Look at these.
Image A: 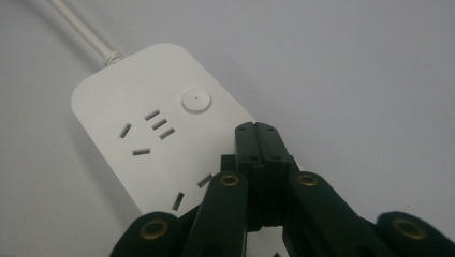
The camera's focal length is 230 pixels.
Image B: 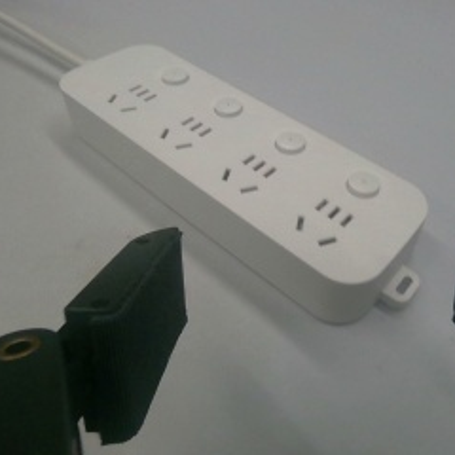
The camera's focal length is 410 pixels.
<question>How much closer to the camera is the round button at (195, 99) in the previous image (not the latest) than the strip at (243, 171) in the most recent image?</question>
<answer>6.6cm.</answer>
